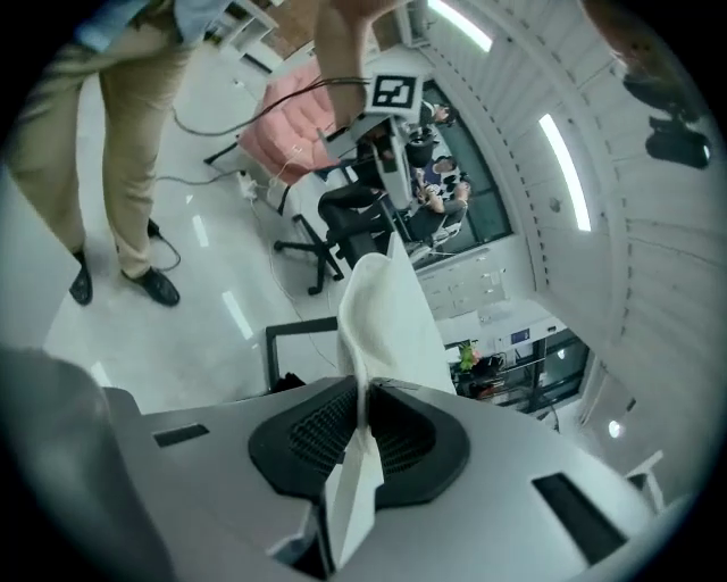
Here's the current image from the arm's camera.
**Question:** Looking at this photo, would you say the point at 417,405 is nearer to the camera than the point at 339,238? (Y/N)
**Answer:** Y

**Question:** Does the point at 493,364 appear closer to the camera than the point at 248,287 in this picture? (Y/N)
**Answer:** N

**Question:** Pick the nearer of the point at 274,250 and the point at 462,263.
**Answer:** point at 274,250

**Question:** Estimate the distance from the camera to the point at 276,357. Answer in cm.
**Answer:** 80.4

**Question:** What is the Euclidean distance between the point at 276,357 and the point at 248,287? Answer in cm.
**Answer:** 40.5

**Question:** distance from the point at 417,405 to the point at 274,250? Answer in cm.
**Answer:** 119.7

